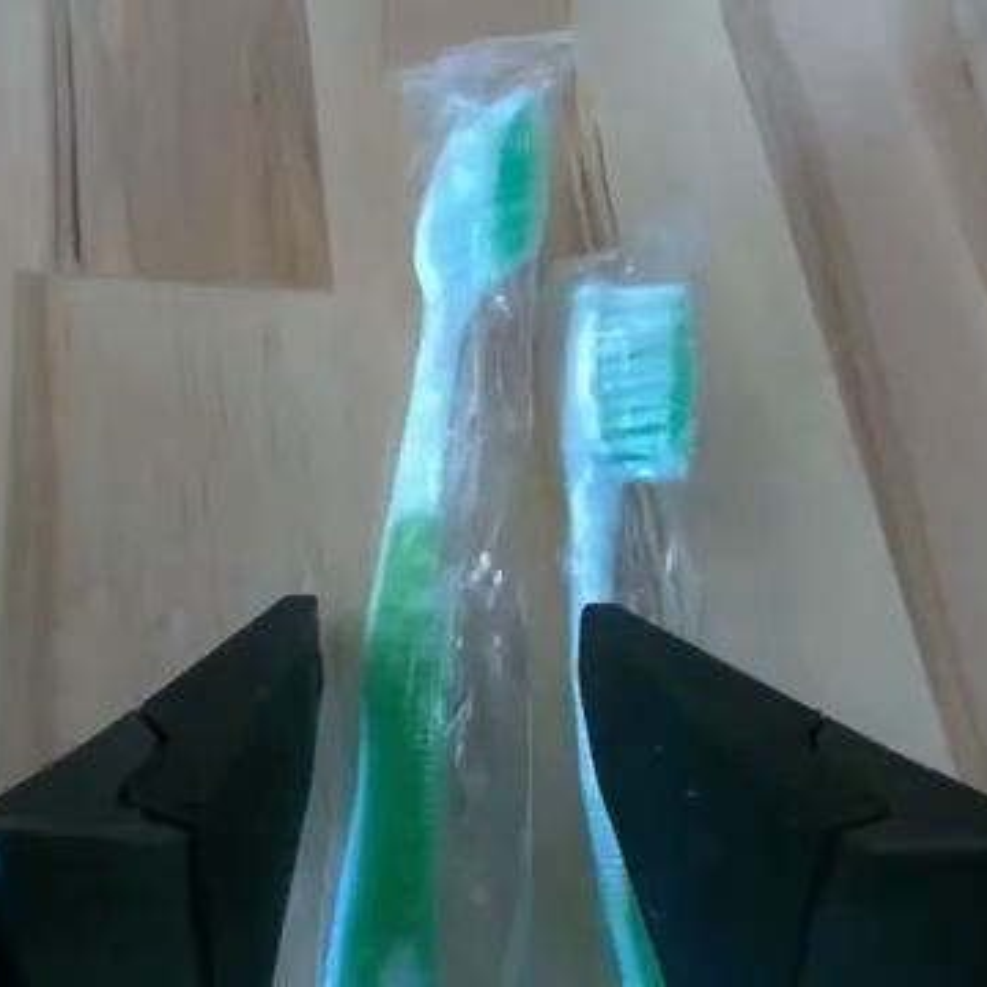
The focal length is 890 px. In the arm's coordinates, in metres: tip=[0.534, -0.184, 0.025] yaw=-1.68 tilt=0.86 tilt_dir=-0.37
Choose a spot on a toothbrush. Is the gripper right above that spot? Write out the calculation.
Toothbrush: pixel (483, 215)
Where the gripper would land: (445, 657)
Gap right in the picture ≈ 0.004 m
Gap up in the picture ≈ 0.061 m
Picture right, in the arm's axes = (cos(yaw), sin(yaw)) = (cos(-1.68), sin(-1.68)) = (-0.109, -0.994)
Picture up, in the arm's axes = (-sin(yaw), cos(yaw)) = (0.994, -0.109)
Move = gap right × picture right + gap up × picture up = 0.004 × (-0.109, -0.994) + 0.061 × (0.994, -0.109) = (0.060, -0.011) m
Target = tip + move = (0.534, -0.184) + (0.060, -0.011) = (0.594, -0.195) m
Length of the move = √(0.060² + (-0.011)²) = 0.061 m
Lined up (within 0.02 m)? 0.061 ≥ 0.02, so no
